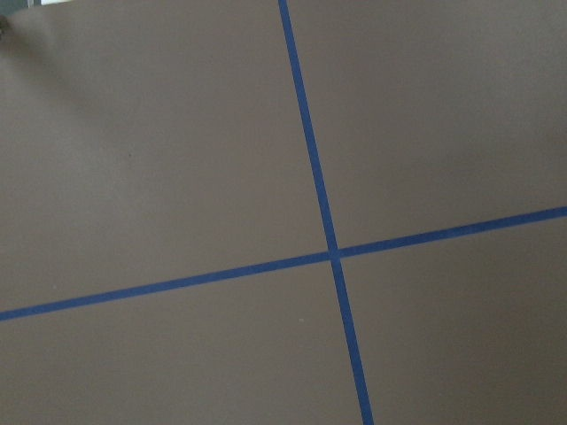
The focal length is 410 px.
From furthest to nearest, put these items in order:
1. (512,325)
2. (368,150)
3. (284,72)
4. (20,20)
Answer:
(20,20)
(284,72)
(368,150)
(512,325)

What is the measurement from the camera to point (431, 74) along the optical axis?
0.46 meters

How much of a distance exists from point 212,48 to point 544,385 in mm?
515

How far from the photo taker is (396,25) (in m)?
0.49

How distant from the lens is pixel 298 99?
1.587 ft

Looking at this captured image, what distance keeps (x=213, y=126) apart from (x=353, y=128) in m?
0.17

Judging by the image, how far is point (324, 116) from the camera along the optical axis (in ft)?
1.55

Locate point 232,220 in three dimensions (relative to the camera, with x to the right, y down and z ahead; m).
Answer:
(-0.058, 0.006, 0.463)

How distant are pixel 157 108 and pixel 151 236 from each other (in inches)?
6.37

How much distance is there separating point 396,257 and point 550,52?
284mm

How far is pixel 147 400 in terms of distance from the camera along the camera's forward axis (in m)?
0.43

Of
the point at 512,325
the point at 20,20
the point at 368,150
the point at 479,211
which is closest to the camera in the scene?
the point at 512,325

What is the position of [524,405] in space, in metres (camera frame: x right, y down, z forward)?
(0.222, 0.176, 0.378)

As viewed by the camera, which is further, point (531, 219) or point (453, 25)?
point (453, 25)

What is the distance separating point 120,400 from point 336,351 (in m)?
0.24

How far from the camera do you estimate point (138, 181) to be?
49.3 centimetres

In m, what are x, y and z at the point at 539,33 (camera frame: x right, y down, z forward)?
(0.284, -0.202, 0.456)

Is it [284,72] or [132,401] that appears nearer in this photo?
[132,401]

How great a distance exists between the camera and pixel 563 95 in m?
0.43

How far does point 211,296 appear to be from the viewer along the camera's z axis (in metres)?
0.45

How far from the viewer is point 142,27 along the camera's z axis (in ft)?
1.78

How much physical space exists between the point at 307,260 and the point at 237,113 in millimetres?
195

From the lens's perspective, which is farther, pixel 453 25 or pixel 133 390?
pixel 453 25
